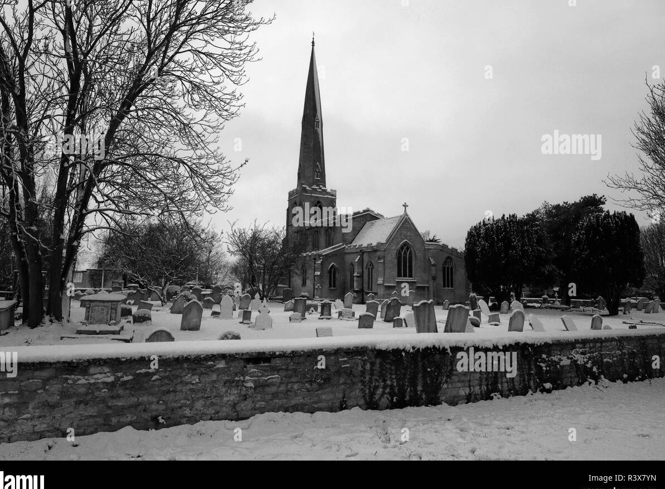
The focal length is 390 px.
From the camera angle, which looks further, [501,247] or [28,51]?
[501,247]

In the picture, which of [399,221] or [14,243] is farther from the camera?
[399,221]

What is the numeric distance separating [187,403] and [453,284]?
1339 inches

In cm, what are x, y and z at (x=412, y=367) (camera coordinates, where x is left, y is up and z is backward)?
(-131, -201, -645)

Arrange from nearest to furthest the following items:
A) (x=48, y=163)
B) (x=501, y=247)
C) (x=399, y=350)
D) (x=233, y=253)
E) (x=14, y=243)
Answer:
(x=399, y=350) < (x=48, y=163) < (x=14, y=243) < (x=501, y=247) < (x=233, y=253)

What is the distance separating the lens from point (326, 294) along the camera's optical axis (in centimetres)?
3594

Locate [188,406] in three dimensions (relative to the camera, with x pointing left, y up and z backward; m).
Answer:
(1.96, -2.20, -5.27)

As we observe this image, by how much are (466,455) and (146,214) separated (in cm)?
886

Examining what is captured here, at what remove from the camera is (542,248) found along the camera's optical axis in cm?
2947

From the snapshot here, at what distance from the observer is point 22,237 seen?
999 cm

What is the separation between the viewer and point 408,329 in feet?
45.7

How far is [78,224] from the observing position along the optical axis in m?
10.6

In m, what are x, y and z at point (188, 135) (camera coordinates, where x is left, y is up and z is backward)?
(4.02, 3.05, -10.79)

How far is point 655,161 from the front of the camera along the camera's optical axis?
1119 centimetres

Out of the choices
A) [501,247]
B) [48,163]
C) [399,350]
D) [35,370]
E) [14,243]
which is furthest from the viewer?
[501,247]

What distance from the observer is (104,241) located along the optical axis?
13298mm

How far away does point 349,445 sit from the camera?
5.04 metres

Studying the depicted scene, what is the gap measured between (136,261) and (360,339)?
11.4 meters

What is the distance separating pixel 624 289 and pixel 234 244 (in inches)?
1107

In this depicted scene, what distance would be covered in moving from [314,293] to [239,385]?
30.4m

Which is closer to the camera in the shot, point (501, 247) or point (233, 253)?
point (501, 247)

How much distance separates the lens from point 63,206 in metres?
10.1
